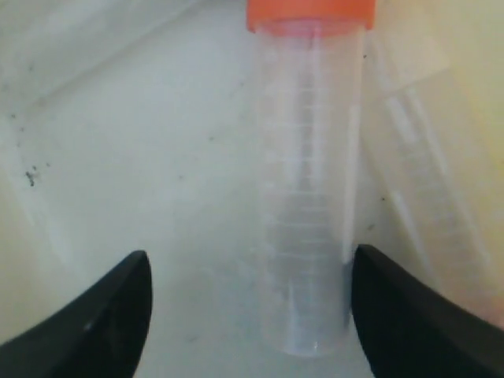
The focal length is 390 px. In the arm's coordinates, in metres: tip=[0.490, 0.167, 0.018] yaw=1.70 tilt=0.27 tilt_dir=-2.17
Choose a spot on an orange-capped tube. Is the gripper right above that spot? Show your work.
Orange-capped tube: at (313, 287)
Going straight down, the gripper lands at: (256, 258)
Gap right in the image ~ 0.019 m
Gap up in the image ~ -0.006 m
Image right, in the arm's axes = (cos(yaw), sin(yaw)) = (cos(1.70), sin(1.70)) = (-0.129, 0.992)
Image up, in the arm's axes = (-sin(yaw), cos(yaw)) = (-0.992, -0.129)
Move = gap right * image right + gap up * image up = 0.019 * (-0.129, 0.992) + (-0.006) * (-0.992, -0.129) = (0.004, 0.020) m
Target = tip + move = (0.490, 0.167) + (0.004, 0.020) = (0.494, 0.187) m
Distance to move = sqrt(0.004**2 + 0.020**2) = 0.02040 m
Lined up (within 0.02 m)? 0.02040 >= 0.02, so no
